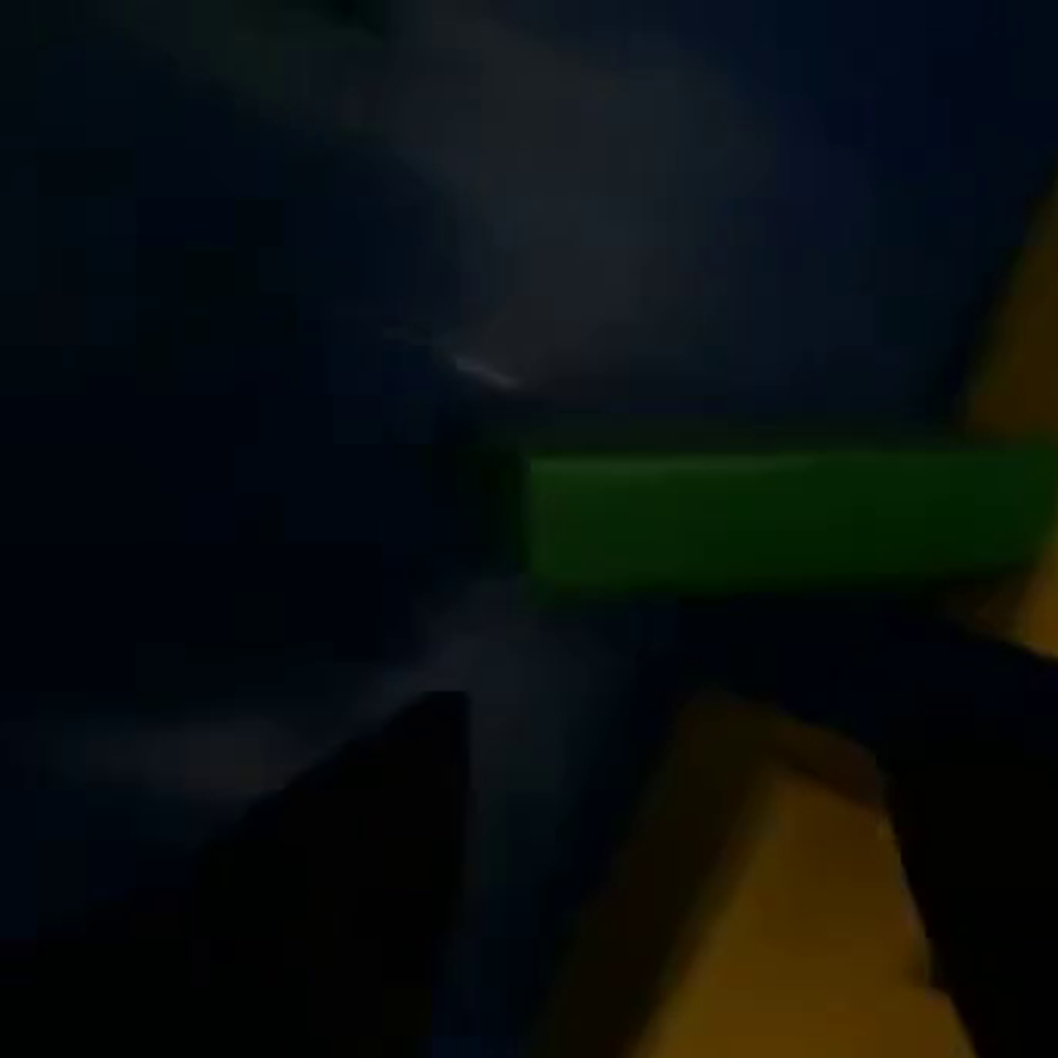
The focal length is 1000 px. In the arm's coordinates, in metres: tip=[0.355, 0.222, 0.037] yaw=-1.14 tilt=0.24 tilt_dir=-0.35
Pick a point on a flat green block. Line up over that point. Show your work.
Flat green block: pixel (791, 513)
Where the gripper would land: (646, 694)
Offset right in the picture ≈ 0.008 m
Offset up in the picture ≈ 0.026 m
Picture right, in the arm's axes = (cos(yaw), sin(yaw)) = (cos(-1.14), sin(-1.14)) = (0.418, -0.909)
Picture up, in the arm's axes = (-sin(yaw), cos(yaw)) = (0.909, 0.418)
Move = offset right × picture right + offset up × picture up = 0.008 × (0.418, -0.909) + 0.026 × (0.909, 0.418) = (0.027, 0.004) m
New position = tip + move = (0.355, 0.222) + (0.027, 0.004) = (0.382, 0.226) m
Distance to move = √(0.027² + 0.004²) = 0.027 m
Lined up already (within 0.02 m)? 0.027 ≥ 0.02, so no
